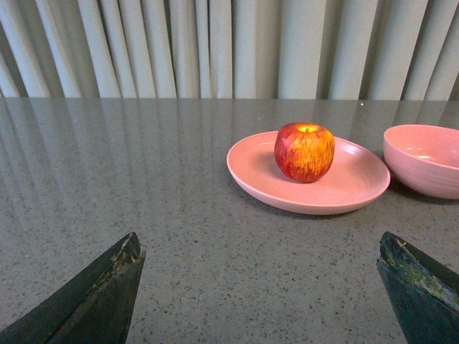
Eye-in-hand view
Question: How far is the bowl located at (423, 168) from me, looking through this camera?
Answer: That's 29.7 centimetres.

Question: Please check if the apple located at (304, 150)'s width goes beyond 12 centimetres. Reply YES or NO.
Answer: NO

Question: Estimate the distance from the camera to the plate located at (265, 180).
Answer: About 35.8 centimetres from the camera.

